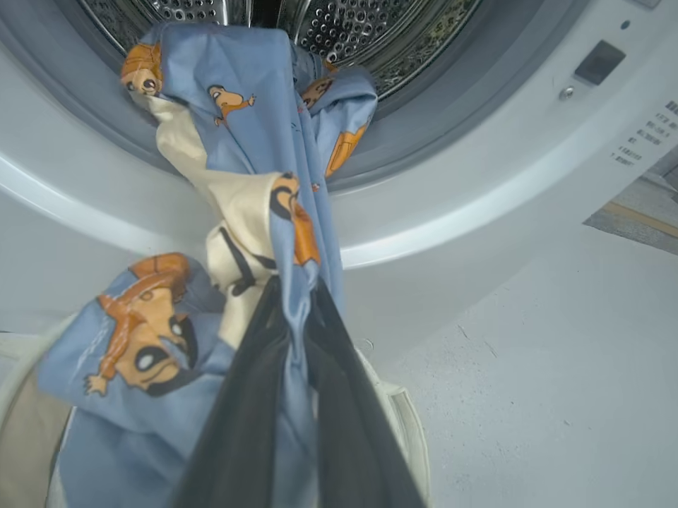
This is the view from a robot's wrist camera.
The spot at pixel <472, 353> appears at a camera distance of 72.9 centimetres.
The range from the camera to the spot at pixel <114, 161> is 22.3 centimetres.
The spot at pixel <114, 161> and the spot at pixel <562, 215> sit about 35.0 centimetres from each other.
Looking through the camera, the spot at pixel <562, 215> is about 30.1 centimetres away.
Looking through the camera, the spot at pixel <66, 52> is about 20.1 centimetres away.
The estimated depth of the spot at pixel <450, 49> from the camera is 23.4 centimetres.
